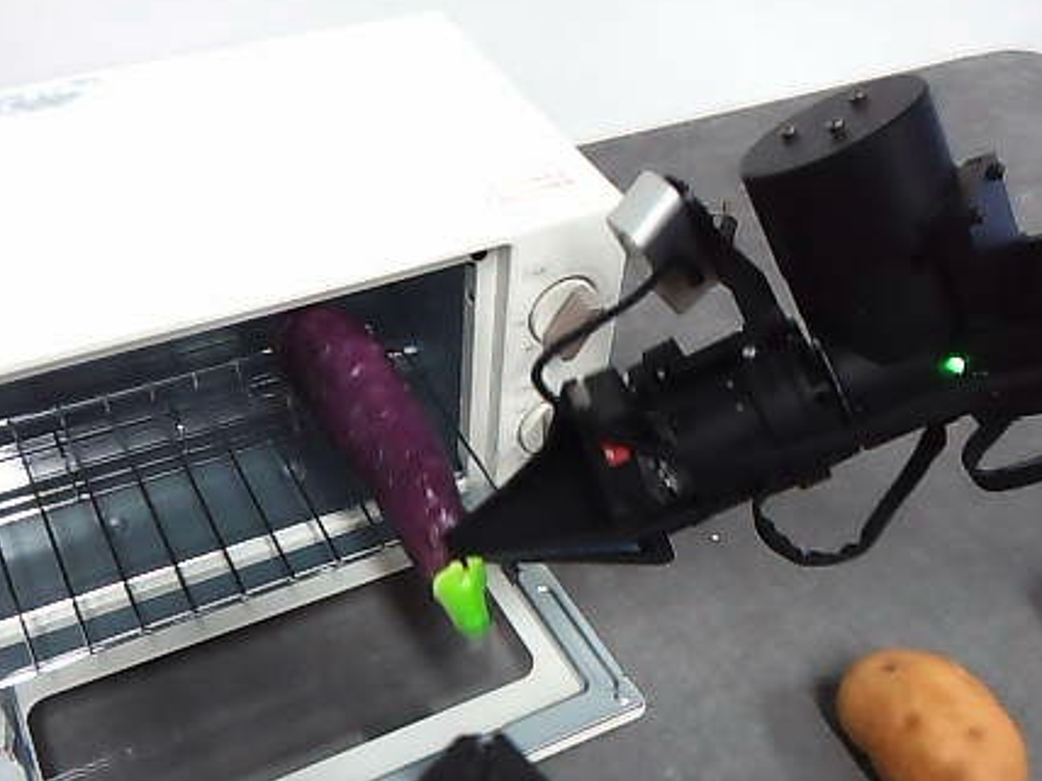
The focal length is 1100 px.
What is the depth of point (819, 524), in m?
0.651
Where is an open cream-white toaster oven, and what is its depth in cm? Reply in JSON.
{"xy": [122, 210], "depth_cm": 47.6}
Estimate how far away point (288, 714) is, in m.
0.554
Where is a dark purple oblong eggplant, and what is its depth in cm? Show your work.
Location: (376, 426)
Edge pixels: (369, 485), (442, 436)
Apparent span = √((442 − 369)² + (485 − 436)²) = 88 px
Actual span ≈ 4.1 cm
Depth = focal length × actual span ÷ apparent span = 1100 × 4.1 ÷ 88 = 51.2 cm
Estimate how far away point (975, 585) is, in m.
0.626
